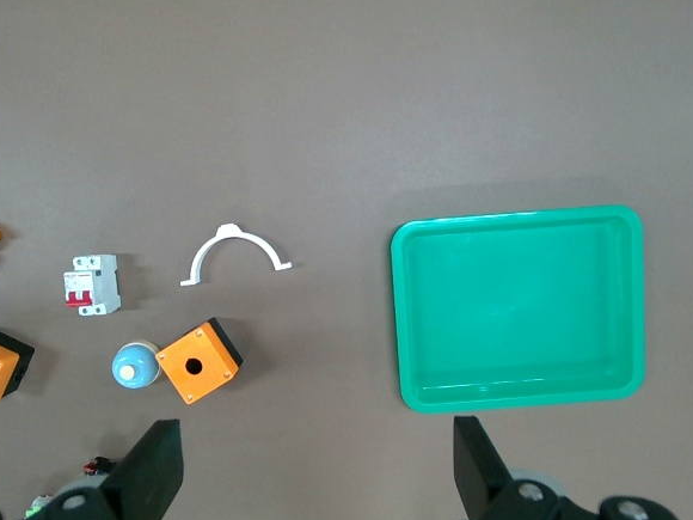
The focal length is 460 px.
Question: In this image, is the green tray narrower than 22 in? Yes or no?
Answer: Yes.

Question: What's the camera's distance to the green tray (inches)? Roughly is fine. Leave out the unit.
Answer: 25

